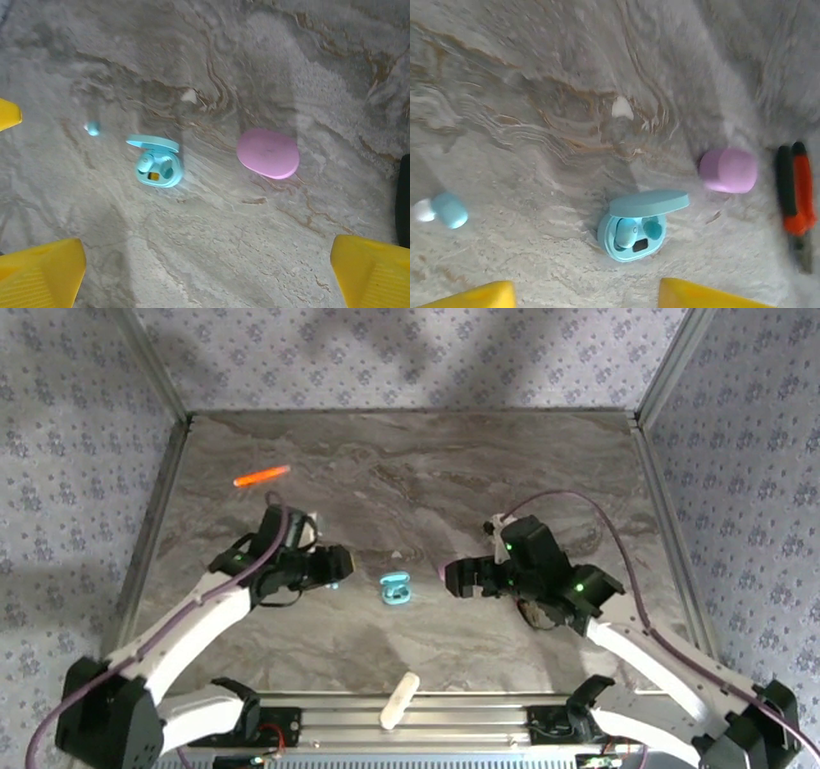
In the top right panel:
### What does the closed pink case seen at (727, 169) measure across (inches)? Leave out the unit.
1.6

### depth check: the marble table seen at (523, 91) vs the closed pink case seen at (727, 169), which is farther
closed pink case

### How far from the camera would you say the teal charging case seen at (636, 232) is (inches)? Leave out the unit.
8.5

